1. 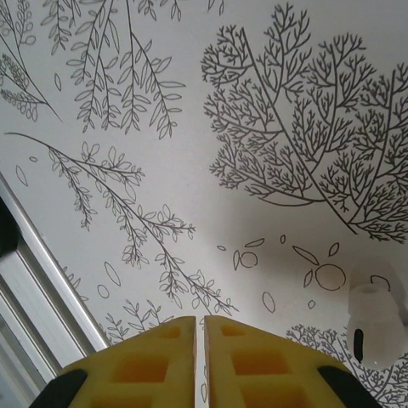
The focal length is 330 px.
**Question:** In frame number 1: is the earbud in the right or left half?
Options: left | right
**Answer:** right

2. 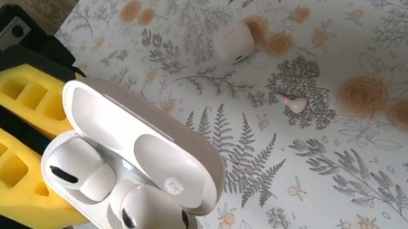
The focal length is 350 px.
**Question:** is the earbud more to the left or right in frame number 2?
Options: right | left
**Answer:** left

